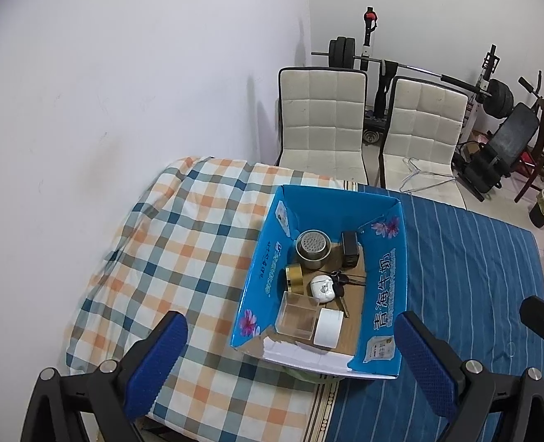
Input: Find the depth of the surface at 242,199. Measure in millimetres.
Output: 638 mm
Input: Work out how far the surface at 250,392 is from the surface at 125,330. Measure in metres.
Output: 0.300 m
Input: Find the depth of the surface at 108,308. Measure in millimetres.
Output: 464 mm
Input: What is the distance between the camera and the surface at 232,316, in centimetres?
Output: 46.6 cm
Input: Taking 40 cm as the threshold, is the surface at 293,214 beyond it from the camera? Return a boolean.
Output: true
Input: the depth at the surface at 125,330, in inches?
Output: 17.7 in
